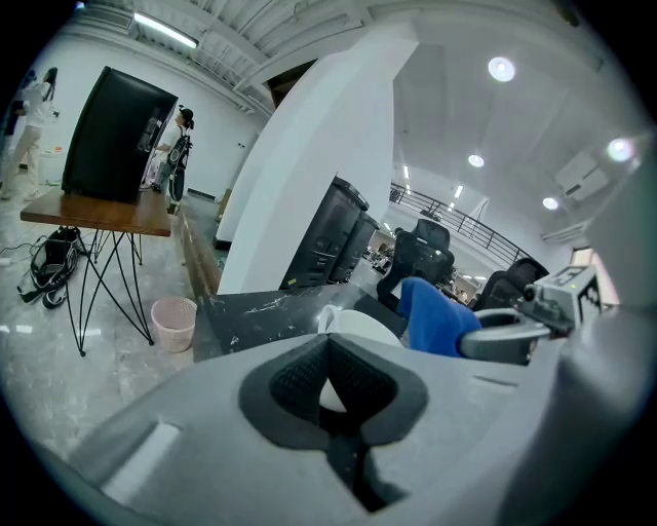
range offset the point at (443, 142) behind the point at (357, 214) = 2.29 meters
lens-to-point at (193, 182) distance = 2.67 meters
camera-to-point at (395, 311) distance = 1.20 meters
